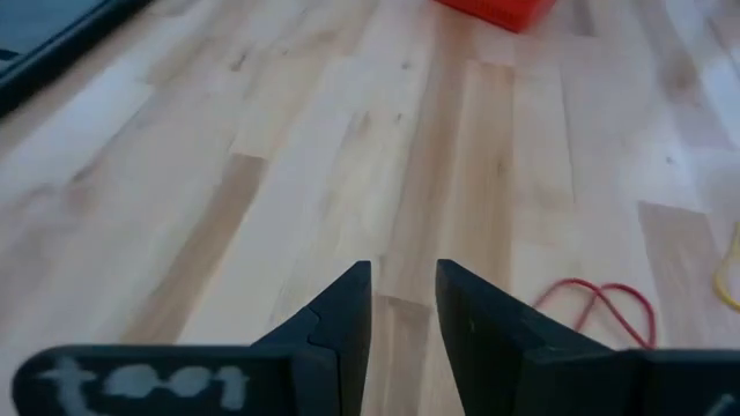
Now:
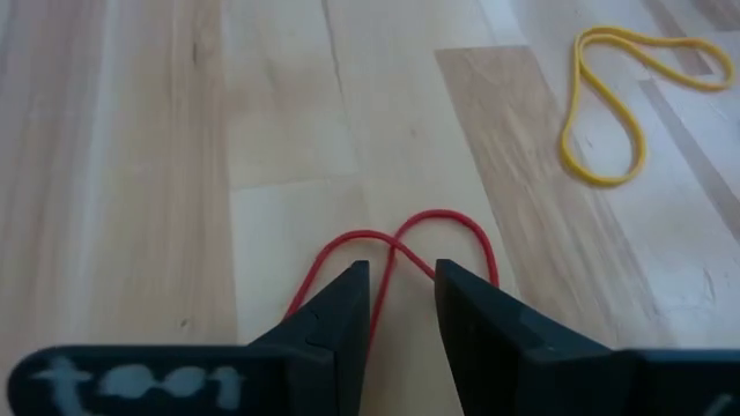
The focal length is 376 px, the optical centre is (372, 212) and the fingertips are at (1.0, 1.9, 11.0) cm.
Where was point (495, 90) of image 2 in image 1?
[675, 235]
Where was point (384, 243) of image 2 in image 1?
[591, 290]
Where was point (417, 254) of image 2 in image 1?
[614, 306]
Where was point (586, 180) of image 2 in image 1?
[731, 305]
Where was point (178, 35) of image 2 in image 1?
[491, 157]
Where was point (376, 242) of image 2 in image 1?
[585, 289]
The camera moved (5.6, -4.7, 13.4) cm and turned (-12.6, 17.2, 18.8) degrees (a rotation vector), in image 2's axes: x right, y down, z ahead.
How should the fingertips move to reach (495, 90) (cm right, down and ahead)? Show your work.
In image 1: (675, 235)
Lens distortion: small, but the point shifts too little to triangulate reliably
Depth by eye ≈ 15.7 cm
Right of the camera = (x − centre x) × depth / focal length = (495 − 372) × 15.7 / 376 = 5.1 cm
Down from the camera = (y − centre y) × depth / focal length = (90 − 212) × 15.7 / 376 = -5.1 cm
From the fingertips = (right, down, depth) − fingertips = (5.1, -5.1, 15.7) − (1.0, 1.9, 11.0) = (4.1, -7.0, 4.7) cm
Would the fingertips close on that exact spot? no
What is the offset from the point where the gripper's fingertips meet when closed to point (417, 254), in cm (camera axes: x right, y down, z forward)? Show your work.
In image 1: (614, 306)
Lens distortion: small
Without the rotation = (614, 306) rotated by (12.6, -17.2, -18.8) degrees = (479, 162)
Disparity in y = 162 − 254 = -92 px
Pixels from centre = 162 − 212 = -50 px
Depth = (focal length × move down − pixels from centre × move ahead) / disparity = (376 × (-4.7) − (-50) × 13.4) / (-92) = (-1767.2 − (-670)) / (-92) = -1097.2 / (-92) = 11.9 cm
Right of the camera = (x − centre x) × depth / focal length = (417 − 372) × 11.9 / 376 = 1.4 cm
Down from the camera = (y − centre y) × depth / focal length = (254 − 212) × 11.9 / 376 = 1.3 cm
From the fingertips = (right, down, depth) − fingertips = (1.4, 1.3, 11.9) − (1.0, 1.9, 11.0) = (0.4, -0.6, 0.9) cm
Would the fingertips close on that exact spot? maybe
